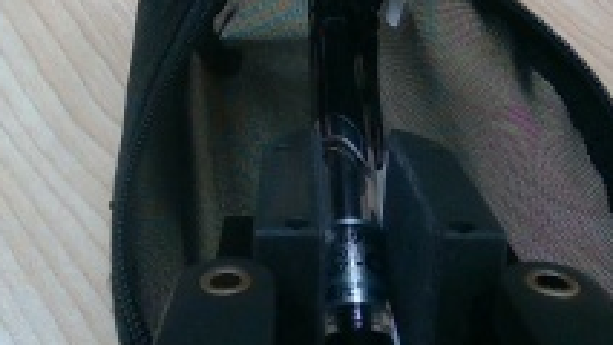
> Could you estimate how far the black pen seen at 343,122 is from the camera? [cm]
12.6 cm.
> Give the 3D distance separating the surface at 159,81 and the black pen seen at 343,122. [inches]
1.7 in.
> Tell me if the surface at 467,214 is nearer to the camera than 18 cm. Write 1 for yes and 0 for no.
1
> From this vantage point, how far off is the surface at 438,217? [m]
0.079 m.
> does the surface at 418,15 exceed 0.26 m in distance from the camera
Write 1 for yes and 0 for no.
0
